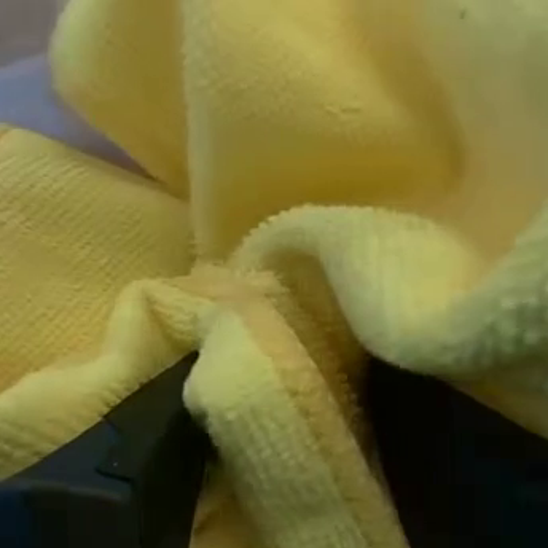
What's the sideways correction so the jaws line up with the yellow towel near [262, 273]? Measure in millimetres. left: 8 mm
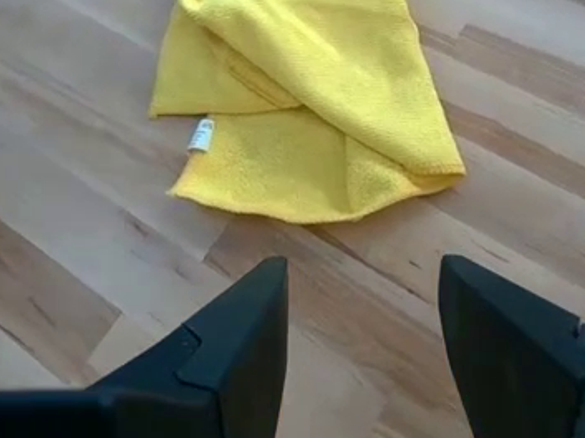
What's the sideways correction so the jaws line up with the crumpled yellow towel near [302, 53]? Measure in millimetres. left: 20 mm
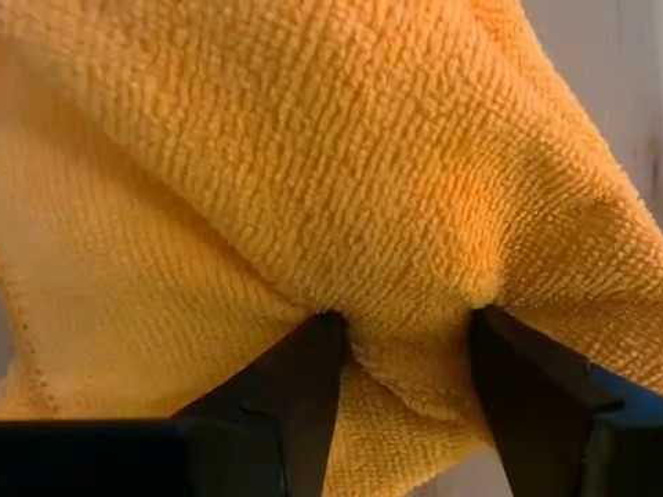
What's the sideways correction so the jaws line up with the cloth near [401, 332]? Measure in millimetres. left: 3 mm
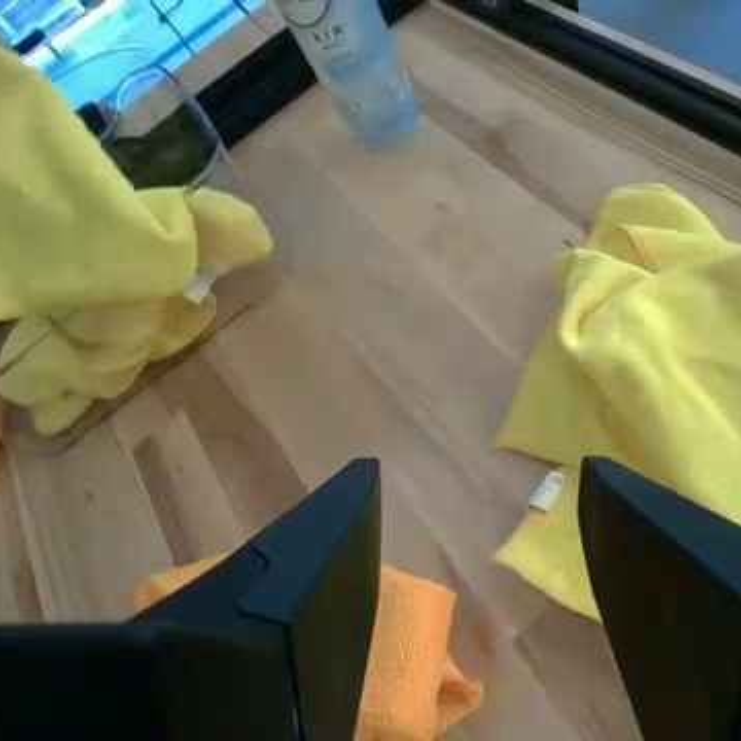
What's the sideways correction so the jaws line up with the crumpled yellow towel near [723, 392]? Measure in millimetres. right: 121 mm
